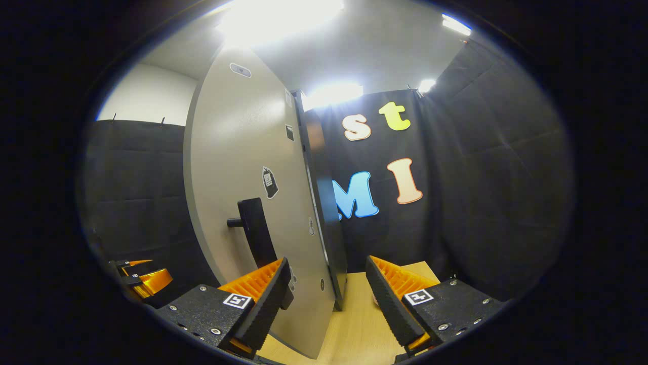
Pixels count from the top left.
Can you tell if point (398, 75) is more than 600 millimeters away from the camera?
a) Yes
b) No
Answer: a)
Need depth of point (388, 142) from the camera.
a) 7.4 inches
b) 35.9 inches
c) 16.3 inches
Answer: b)
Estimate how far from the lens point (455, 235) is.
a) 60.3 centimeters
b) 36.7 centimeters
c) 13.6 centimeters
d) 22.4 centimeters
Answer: a)
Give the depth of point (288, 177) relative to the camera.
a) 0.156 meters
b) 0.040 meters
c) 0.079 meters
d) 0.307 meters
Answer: d)
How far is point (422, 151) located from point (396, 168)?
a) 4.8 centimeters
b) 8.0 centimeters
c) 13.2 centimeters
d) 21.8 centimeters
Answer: d)
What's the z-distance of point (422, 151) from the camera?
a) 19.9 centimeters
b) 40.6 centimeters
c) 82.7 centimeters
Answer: c)
